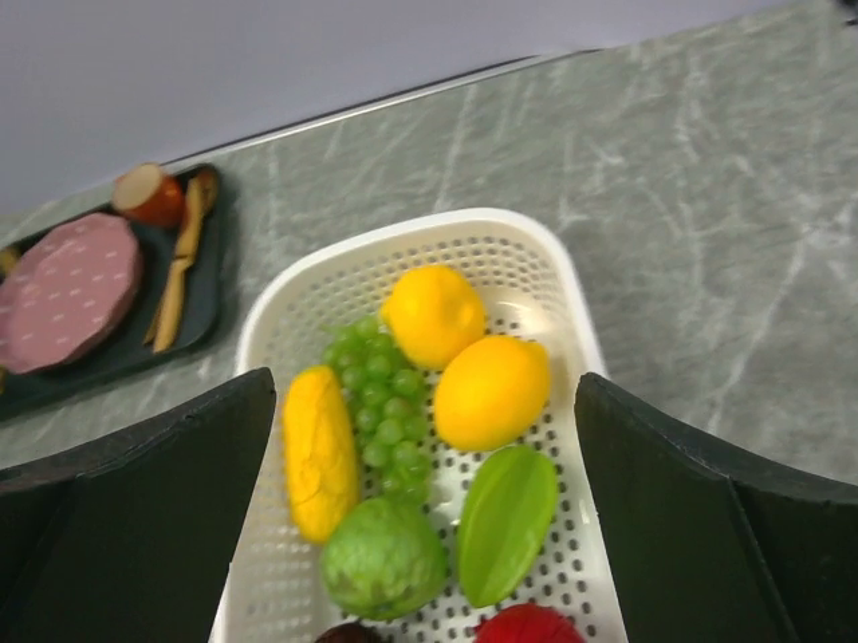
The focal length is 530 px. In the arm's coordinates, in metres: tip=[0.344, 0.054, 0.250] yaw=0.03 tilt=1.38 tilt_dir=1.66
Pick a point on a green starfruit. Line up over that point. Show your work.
Green starfruit: pixel (506, 520)
Where the gripper would land: (536, 497)
Offset right in the picture ≈ -0.018 m
Offset up in the picture ≈ -0.012 m
Picture right, in the arm's axes = (cos(yaw), sin(yaw)) = (cos(0.03), sin(0.03)) = (1.000, 0.030)
Picture up, in the arm's axes = (-sin(yaw), cos(yaw)) = (-0.030, 1.000)
Move = offset right × picture right + offset up × picture up = -0.018 × (1.000, 0.030) + (-0.012) × (-0.030, 1.000) = (-0.018, -0.013) m
Target = tip + move = (0.344, 0.054) + (-0.018, -0.013) = (0.326, 0.041) m
Distance to move = √((-0.018)² + (-0.013)²) = 0.022 m
Lined up before moving (within 0.02 m)? 0.022 ≥ 0.02, so no
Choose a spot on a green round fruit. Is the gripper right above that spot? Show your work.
Green round fruit: pixel (384, 557)
Where the gripper would land: (536, 497)
Offset right in the picture ≈ -0.084 m
Offset up in the picture ≈ -0.033 m
Picture right, in the arm's axes = (cos(yaw), sin(yaw)) = (cos(0.03), sin(0.03)) = (1.000, 0.030)
Picture up, in the arm's axes = (-sin(yaw), cos(yaw)) = (-0.030, 1.000)
Move = offset right × picture right + offset up × picture up = -0.084 × (1.000, 0.030) + (-0.033) × (-0.030, 1.000) = (-0.083, -0.036) m
Target = tip + move = (0.344, 0.054) + (-0.083, -0.036) = (0.261, 0.018) m
Distance to move = √((-0.083)² + (-0.036)²) = 0.090 m
Lined up (within 0.02 m)? 0.090 ≥ 0.02, so no
